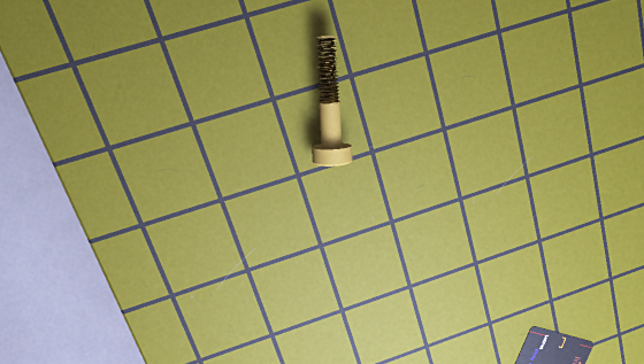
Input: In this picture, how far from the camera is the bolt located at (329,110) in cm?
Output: roughly 30.6 cm
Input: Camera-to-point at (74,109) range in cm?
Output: roughly 30.8 cm
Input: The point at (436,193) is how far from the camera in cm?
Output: roughly 34.3 cm
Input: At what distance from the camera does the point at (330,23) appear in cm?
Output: roughly 31.3 cm
